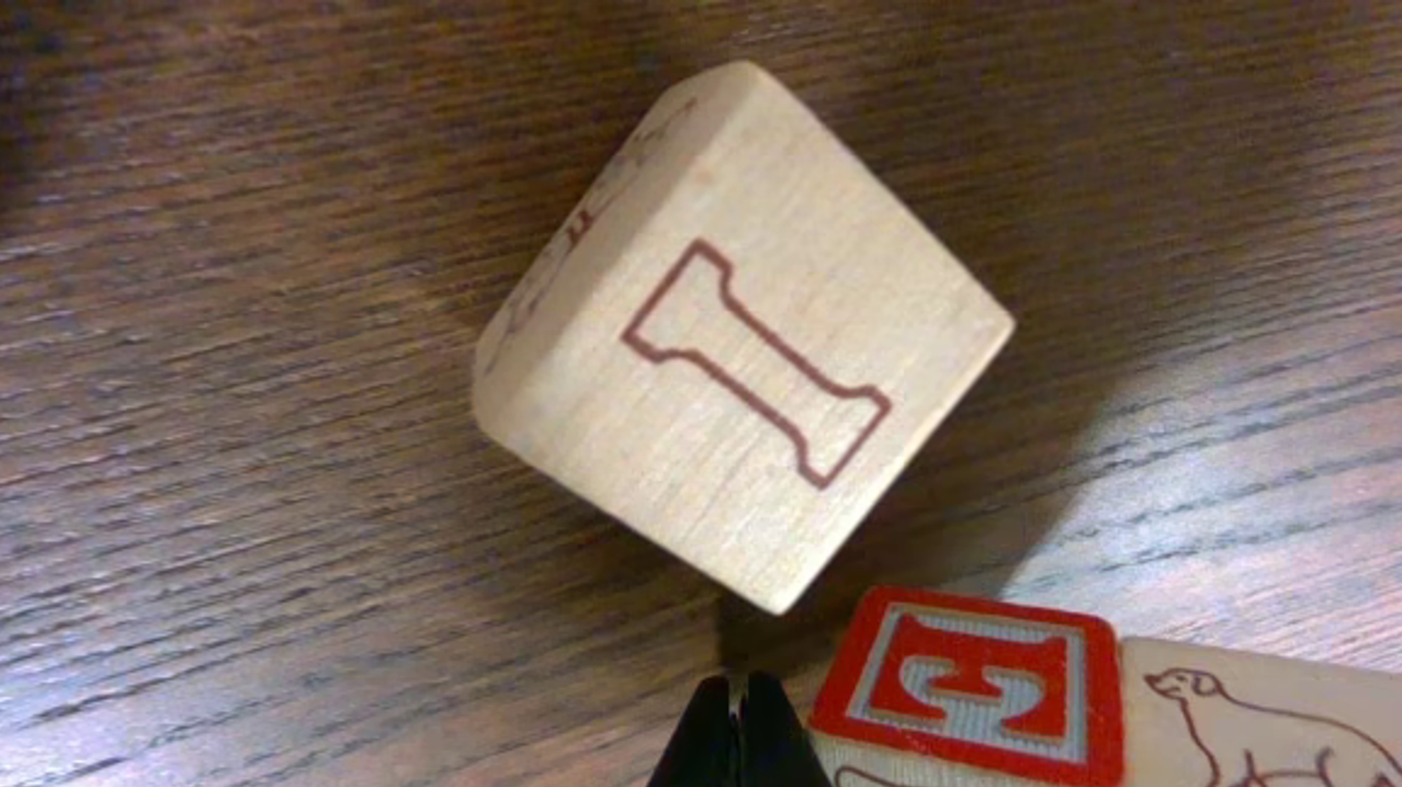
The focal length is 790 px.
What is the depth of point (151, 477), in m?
0.07
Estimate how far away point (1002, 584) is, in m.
0.11
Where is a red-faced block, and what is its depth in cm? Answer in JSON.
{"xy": [968, 712], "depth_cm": 8.3}
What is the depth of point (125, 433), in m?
0.07
